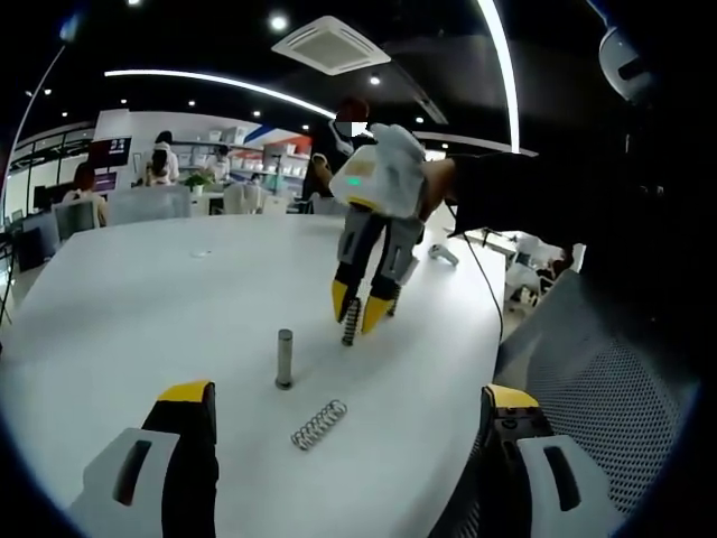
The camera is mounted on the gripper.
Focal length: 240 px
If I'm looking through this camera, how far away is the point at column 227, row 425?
Its depth is about 0.136 m.
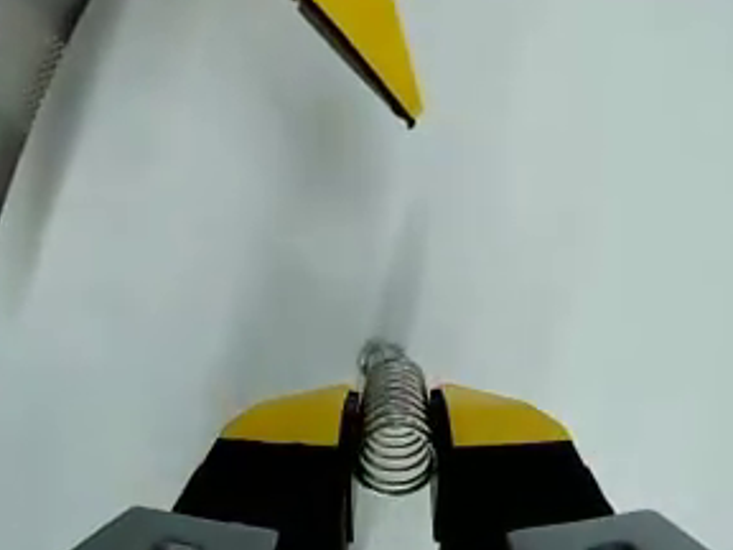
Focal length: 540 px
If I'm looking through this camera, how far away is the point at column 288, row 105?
Its depth is about 0.199 m.
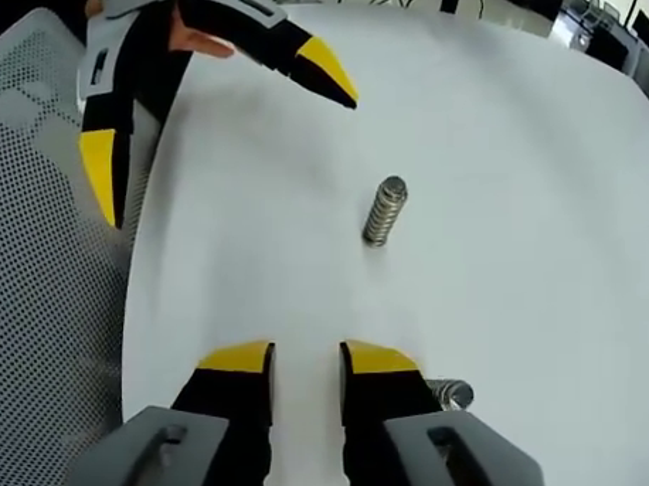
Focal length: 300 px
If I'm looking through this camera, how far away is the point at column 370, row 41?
Its depth is about 0.311 m.
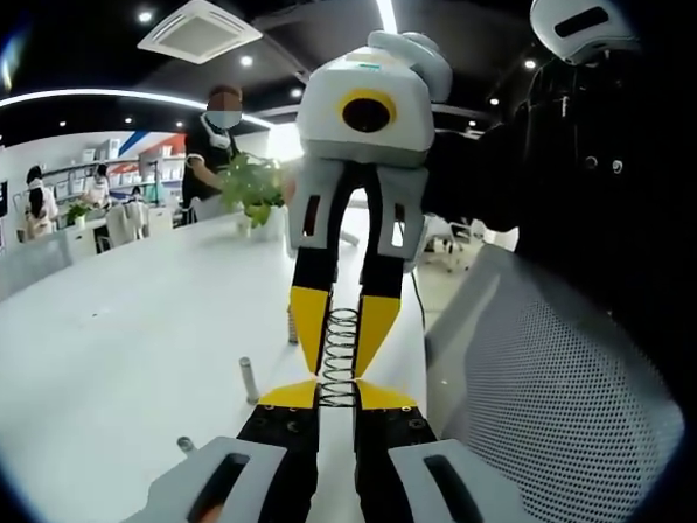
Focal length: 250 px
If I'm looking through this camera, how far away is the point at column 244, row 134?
Its depth is about 4.646 m.
